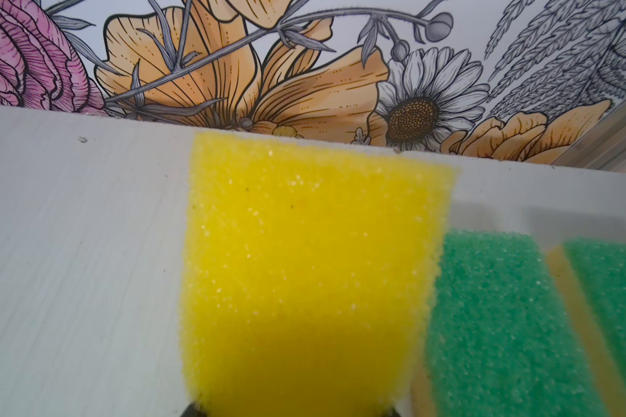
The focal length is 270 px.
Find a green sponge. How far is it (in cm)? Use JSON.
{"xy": [521, 413], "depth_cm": 10.1}
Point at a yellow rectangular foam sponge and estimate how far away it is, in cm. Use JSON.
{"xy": [316, 228], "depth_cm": 6.9}
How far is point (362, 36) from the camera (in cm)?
23.3
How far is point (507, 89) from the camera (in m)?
0.27
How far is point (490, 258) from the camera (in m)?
0.13
